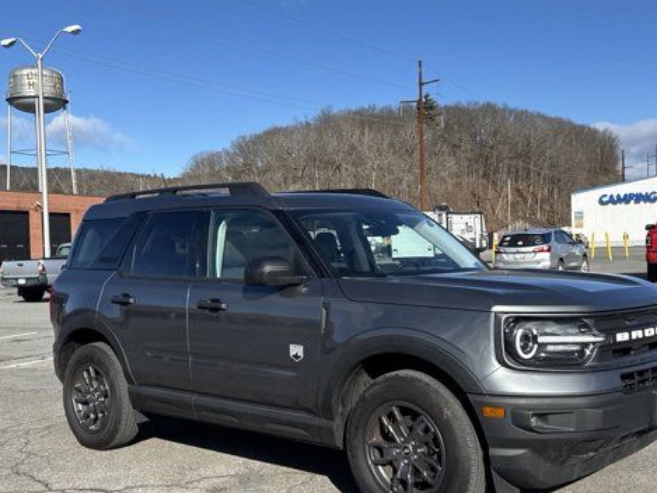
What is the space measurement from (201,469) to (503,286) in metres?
2.45

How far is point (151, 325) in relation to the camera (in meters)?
5.52

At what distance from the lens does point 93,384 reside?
19.8 ft

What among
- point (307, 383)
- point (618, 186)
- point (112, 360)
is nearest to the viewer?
point (307, 383)

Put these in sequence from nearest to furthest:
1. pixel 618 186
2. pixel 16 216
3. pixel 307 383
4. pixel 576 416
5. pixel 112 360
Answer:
pixel 576 416 < pixel 307 383 < pixel 112 360 < pixel 16 216 < pixel 618 186

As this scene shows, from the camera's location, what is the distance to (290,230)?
16.3 feet

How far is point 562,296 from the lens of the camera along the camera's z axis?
160 inches

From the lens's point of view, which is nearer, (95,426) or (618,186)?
(95,426)

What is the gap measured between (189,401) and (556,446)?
246cm

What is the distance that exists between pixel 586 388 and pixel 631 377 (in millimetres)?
362

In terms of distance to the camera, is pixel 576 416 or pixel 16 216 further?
pixel 16 216

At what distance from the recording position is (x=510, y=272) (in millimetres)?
5057

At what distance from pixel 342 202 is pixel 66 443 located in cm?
287

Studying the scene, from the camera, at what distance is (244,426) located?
4.97 metres

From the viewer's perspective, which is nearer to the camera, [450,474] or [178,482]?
[450,474]

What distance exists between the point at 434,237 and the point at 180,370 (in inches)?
77.3

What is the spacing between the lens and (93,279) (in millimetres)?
6138

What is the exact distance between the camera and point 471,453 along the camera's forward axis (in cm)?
400

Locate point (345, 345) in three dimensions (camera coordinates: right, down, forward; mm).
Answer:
(92, 544, 4427)

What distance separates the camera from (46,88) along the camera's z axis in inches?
2433

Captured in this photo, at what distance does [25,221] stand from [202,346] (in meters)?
53.0

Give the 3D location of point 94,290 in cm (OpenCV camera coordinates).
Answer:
(-176, 33, 605)

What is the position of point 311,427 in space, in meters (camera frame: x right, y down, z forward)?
(-0.10, 1.05, 4.63)
